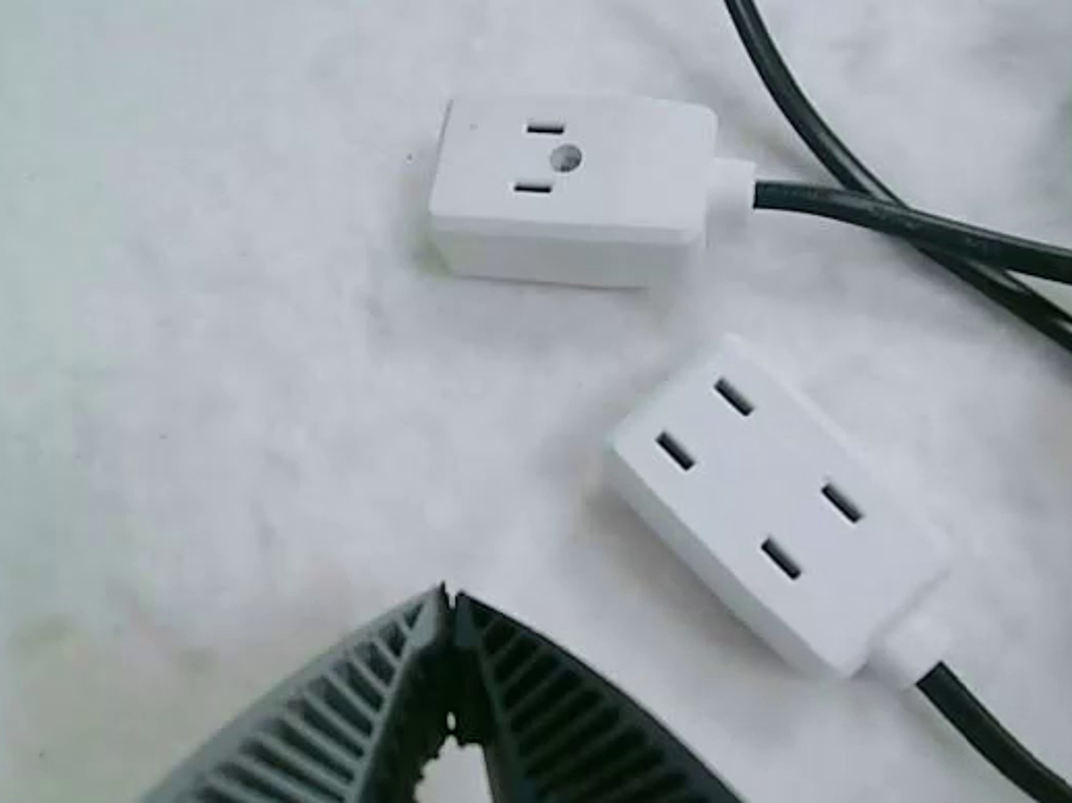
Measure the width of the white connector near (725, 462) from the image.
3.3 centimetres wide.

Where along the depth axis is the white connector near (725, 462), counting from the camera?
Maybe 16.2 centimetres.

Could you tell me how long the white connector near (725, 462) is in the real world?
It's 6.3 centimetres long.

